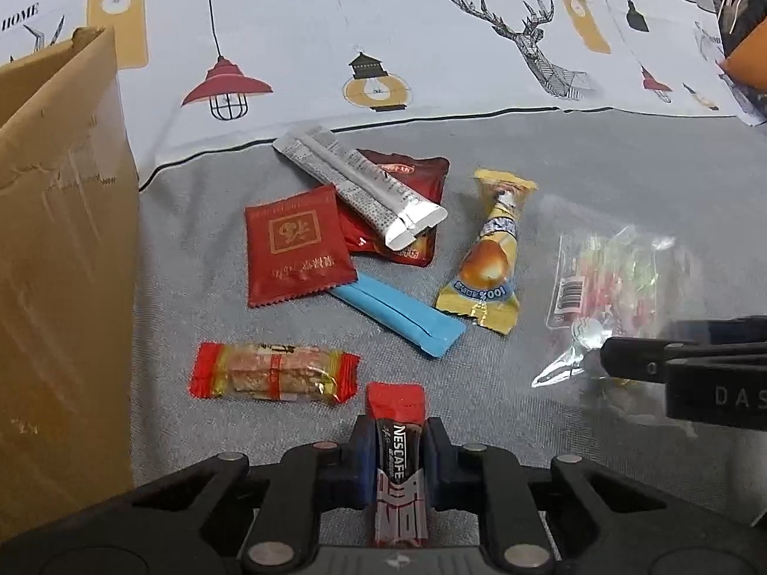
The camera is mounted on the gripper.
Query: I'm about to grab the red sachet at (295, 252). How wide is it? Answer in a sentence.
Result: To fit around the red sachet at (295, 252), the fingers should spread 5.4 cm.
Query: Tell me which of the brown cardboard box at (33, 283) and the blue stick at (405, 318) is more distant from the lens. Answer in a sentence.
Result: Comparing the blue stick at (405, 318) and the brown cardboard box at (33, 283), the more distant object is the blue stick.
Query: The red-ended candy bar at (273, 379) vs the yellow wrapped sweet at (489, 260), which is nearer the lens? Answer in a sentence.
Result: Weighing the red-ended candy bar at (273, 379) against the yellow wrapped sweet at (489, 260) for camera distance, the nearer is the red-ended candy bar.
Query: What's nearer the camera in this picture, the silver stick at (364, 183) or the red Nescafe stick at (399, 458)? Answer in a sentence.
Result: From the camera's viewpoint, the closer of the silver stick at (364, 183) and the red Nescafe stick at (399, 458) is the red Nescafe stick.
